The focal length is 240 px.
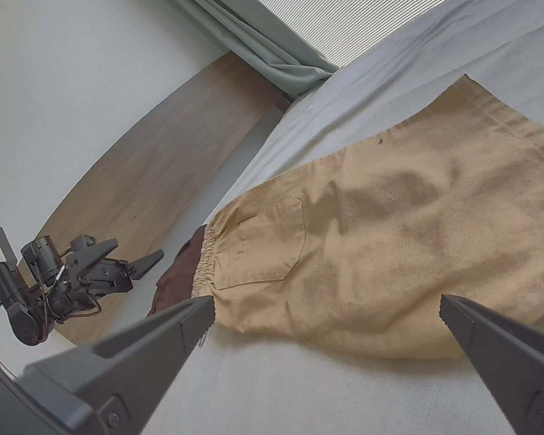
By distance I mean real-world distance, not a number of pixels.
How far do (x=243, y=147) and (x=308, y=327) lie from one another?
1.055 meters

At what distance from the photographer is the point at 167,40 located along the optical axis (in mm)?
1038

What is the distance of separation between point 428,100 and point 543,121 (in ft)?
0.575

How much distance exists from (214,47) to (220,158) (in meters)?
0.655

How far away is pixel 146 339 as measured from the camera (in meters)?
0.063

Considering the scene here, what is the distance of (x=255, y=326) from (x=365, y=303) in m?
0.155

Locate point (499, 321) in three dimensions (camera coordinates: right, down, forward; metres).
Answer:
(0.068, 0.037, 0.054)

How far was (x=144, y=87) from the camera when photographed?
0.983 m

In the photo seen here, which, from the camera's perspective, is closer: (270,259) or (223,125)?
(270,259)

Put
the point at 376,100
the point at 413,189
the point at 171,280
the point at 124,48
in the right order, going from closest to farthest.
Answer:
the point at 413,189 → the point at 376,100 → the point at 171,280 → the point at 124,48

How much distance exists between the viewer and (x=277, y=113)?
1.252m

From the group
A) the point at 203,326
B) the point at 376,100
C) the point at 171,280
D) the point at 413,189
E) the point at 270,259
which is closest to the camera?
the point at 203,326

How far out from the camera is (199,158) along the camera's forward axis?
41.06 inches

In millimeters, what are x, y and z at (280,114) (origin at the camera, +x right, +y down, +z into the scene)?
(30, -556, 1258)

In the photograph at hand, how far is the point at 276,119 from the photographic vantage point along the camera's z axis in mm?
1247

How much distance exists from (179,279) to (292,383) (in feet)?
1.228

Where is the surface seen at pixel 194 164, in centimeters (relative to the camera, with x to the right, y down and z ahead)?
(-33.7, -21.8, 103.1)

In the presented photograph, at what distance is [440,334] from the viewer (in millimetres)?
107

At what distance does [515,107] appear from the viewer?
0.442ft

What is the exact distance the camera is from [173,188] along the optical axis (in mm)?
978

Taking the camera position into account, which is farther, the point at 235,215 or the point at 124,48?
the point at 124,48

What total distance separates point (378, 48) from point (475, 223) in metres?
0.903
